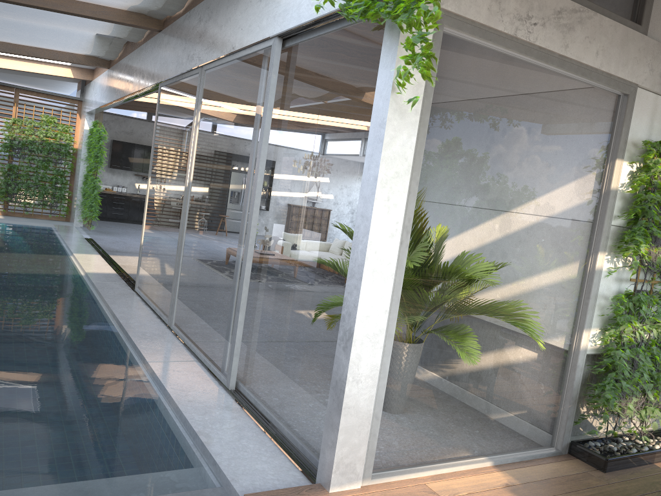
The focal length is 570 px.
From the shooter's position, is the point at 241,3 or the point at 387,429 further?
the point at 241,3

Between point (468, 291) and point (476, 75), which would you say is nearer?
point (476, 75)

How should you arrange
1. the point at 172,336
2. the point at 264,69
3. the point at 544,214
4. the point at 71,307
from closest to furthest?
1. the point at 544,214
2. the point at 264,69
3. the point at 172,336
4. the point at 71,307

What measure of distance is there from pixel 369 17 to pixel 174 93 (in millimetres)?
4383

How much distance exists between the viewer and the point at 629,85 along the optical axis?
3.88 meters

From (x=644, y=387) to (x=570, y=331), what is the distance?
69 centimetres

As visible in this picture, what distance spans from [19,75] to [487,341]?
548 inches

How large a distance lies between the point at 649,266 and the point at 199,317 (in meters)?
3.70

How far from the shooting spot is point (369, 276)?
3032 mm

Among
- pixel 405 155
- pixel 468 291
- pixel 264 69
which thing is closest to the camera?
pixel 405 155

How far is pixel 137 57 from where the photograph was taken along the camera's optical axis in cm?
876

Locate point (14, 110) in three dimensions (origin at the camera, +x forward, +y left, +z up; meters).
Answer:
(13.62, 7.52, 3.26)

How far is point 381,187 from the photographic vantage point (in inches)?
117

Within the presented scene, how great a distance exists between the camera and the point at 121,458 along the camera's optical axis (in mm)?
3328

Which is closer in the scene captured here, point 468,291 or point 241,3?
point 468,291

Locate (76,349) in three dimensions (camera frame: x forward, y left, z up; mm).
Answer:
(5114, 2269, -908)

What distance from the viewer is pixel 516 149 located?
138 inches

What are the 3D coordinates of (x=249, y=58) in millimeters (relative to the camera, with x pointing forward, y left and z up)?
(4716, 667, 1561)

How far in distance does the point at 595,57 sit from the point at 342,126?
1.69 metres

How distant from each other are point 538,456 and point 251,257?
8.25 ft

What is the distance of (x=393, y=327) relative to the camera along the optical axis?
3184mm

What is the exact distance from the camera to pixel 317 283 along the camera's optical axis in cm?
360

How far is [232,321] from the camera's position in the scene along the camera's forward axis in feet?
15.0
